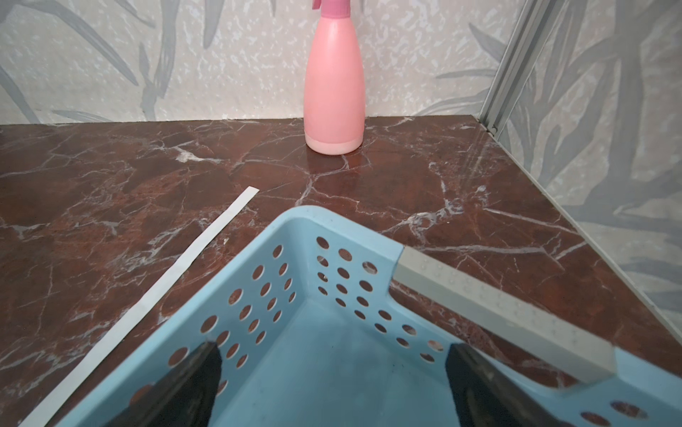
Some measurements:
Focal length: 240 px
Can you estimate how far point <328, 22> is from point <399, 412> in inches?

12.5 inches

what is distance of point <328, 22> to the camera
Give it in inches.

9.9 inches

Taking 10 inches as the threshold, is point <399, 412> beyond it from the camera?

no

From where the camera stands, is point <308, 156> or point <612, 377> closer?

point <612, 377>

